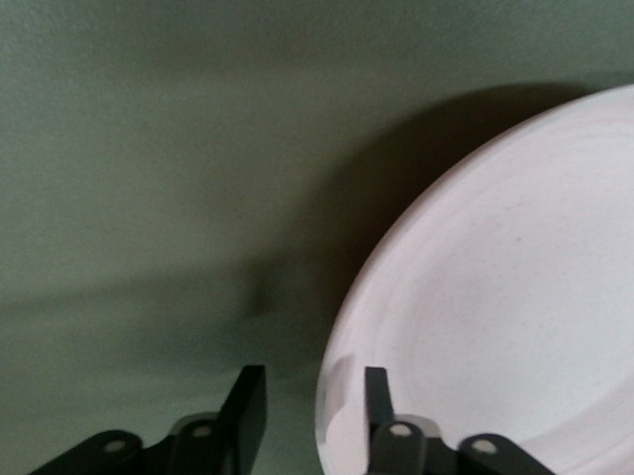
distance camera the point at 558,262
Measure in inches. A rough figure will do.
7 inches

Are the camera and the point at 310,204 separated by more than 2 inches? (Y/N)
Y

How far is the point at 605,57 beyond the point at 89,47 as seen from the camera? Measure in inches. A rough figure will do.
1 inch

What's the camera depth reading for the point at 358,354? Measure in inches. A rough figure will do.
6 inches

camera to the pink plate at 560,302 distance pls
Measure in inches. A rough figure will do.
7 inches

